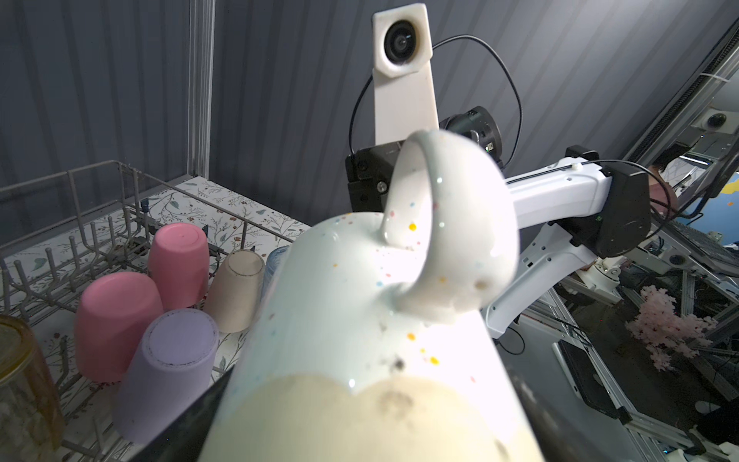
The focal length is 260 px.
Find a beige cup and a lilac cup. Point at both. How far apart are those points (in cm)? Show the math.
Beige cup: at (232, 300), depth ~ 36.0 cm
Lilac cup: at (168, 376), depth ~ 22.4 cm
Difference across the image ~ 3.1 cm
Depth difference = 36.0 - 22.4 = 13.6 cm
Distance = sqrt(difference across the image**2 + depth difference**2) = sqrt(3.1**2 + 13.6**2) = 13.9 cm
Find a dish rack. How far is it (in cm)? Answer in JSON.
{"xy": [109, 243], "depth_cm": 47.9}
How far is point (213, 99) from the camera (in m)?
0.683
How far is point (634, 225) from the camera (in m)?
0.312
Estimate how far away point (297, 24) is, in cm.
57.4
